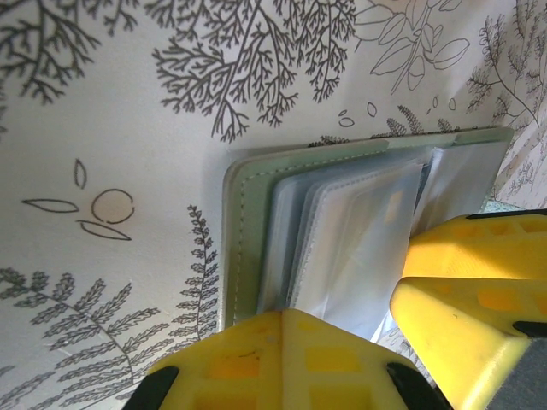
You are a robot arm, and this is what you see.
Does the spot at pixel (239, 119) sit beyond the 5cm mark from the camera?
yes
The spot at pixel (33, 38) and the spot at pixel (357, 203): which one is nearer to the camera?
spot at pixel (33, 38)
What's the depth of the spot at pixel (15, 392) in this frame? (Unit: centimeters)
6.5
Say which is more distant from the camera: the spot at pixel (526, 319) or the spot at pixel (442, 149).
spot at pixel (442, 149)
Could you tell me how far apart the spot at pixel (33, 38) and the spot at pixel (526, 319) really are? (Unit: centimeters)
11.9
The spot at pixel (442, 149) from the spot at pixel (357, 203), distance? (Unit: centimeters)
5.2
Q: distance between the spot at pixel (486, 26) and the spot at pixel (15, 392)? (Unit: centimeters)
16.6
